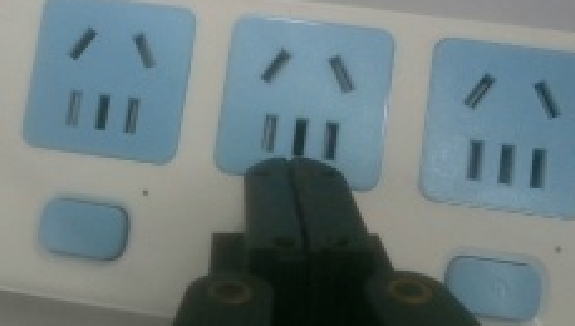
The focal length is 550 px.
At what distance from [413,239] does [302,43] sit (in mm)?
46

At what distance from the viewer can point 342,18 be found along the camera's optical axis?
11.7cm

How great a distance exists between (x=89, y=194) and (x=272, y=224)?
5.1cm

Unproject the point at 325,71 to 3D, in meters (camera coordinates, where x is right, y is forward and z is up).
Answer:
(0.008, 0.115, 0.019)

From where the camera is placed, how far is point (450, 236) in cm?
11.3

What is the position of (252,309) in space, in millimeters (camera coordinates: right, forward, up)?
(-4, 67, -18)

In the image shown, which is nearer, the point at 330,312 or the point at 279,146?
the point at 330,312

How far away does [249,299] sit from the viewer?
0.069 m

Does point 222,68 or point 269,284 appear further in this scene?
point 222,68

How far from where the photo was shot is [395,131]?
0.375 feet

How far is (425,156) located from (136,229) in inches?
2.41

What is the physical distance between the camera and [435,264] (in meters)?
0.112

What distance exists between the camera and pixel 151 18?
115 mm

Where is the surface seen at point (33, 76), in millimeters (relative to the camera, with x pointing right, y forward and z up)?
(-55, 113, 19)

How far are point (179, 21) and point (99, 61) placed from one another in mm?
19

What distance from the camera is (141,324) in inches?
5.40

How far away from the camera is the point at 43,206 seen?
111 mm

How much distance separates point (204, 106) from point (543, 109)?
0.069 metres

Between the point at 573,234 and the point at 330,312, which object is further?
the point at 573,234

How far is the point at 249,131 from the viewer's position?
11.3 centimetres

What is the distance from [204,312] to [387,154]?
60 millimetres
